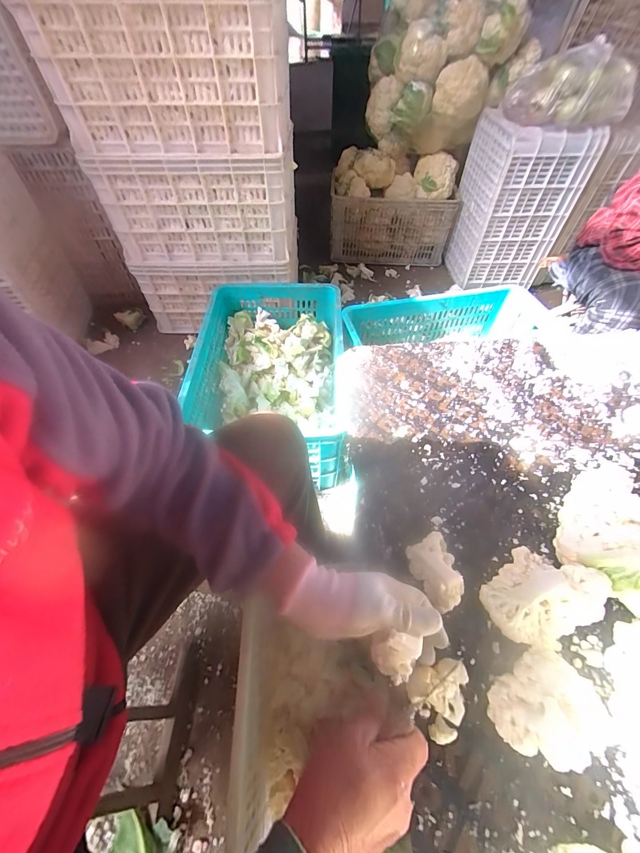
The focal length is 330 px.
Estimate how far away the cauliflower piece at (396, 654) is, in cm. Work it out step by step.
Endpoints: (395, 630), (395, 685)
Real size ≈ 4.7 cm
Apparent size = 685 - 630 = 55 px
Distance from the camera = focal length * real size / apparent size = 330 * 4.7 / 55 = 28.2 cm
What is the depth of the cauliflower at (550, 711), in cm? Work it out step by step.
Endpoints: (496, 677), (591, 762)
Real size ≈ 11.7 cm
Apparent size = sqrt((591 - 496)^2 + (762 - 677)^2) = 127 px
Distance from the camera = focal length * real size / apparent size = 330 * 11.7 / 127 = 30.4 cm
